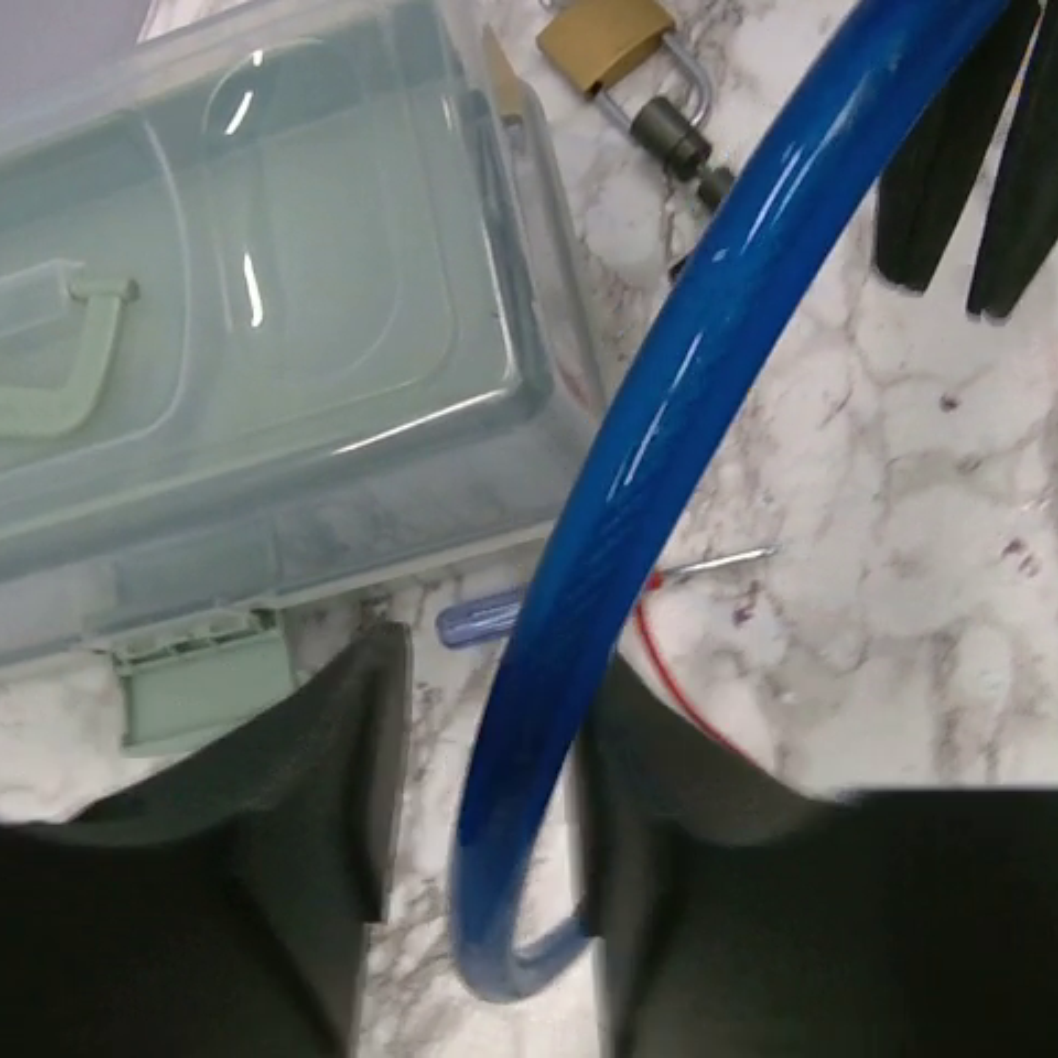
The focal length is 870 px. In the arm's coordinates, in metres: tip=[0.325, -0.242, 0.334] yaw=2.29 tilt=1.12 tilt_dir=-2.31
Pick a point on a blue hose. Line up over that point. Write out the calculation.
Blue hose: at (898, 49)
Going straight down, the gripper lands at: (659, 712)
Offset right in the picture ≈ 0.061 m
Offset up in the picture ≈ 0.047 m
Picture right, in the arm's axes = (cos(yaw), sin(yaw)) = (cos(2.29), sin(2.29)) = (-0.659, 0.752)
Picture up, in the arm's axes = (-sin(yaw), cos(yaw)) = (-0.752, -0.659)
Move = offset right × picture right + offset up × picture up = 0.061 × (-0.659, 0.752) + 0.047 × (-0.752, -0.659) = (-0.076, 0.015) m
Target = tip + move = (0.325, -0.242) + (-0.076, 0.015) = (0.249, -0.227) m
Distance to move = √((-0.076)² + 0.015²) = 0.077 m
Lined up before moving (within 0.02 m)? 0.077 ≥ 0.02, so no
